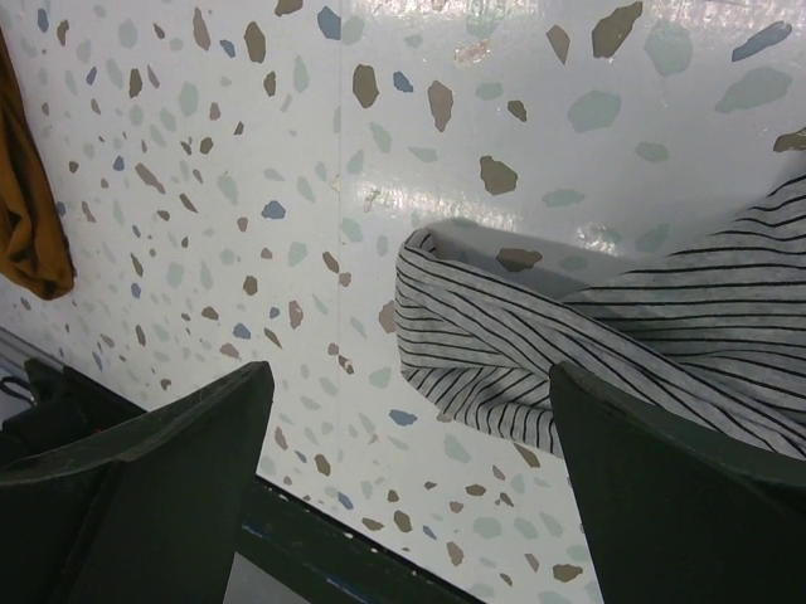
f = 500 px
Prompt: Would the horizontal pixel coordinate of the centre be larger than that of the striped cloth seen at (698, 332)? Return JSON.
Response: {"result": "no"}

Prompt: As a diptych made by cutting this image in two, which panel shows the part of the striped cloth seen at (698, 332), right or left? Return JSON.
Response: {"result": "right"}

